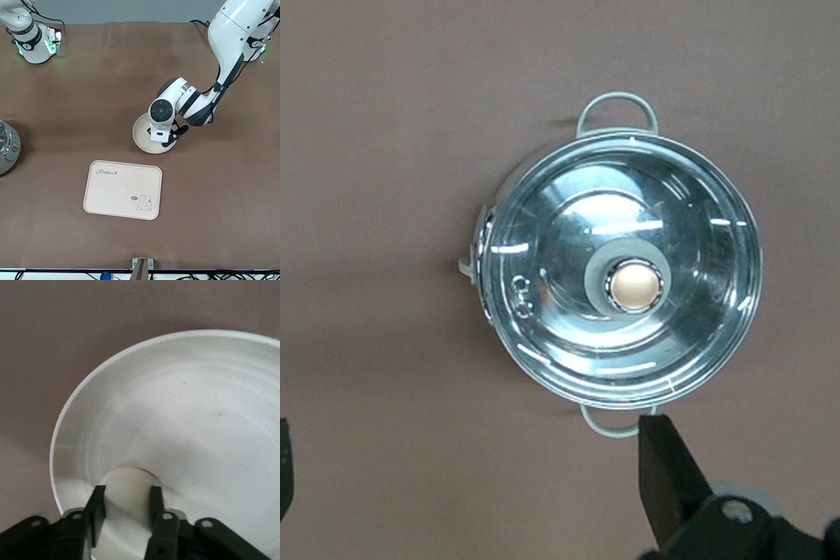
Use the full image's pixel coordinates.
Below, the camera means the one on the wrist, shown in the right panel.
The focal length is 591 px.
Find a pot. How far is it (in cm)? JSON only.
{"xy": [619, 288], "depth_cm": 46.6}
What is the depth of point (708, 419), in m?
0.658
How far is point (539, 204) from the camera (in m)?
0.567
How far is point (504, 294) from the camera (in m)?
0.539
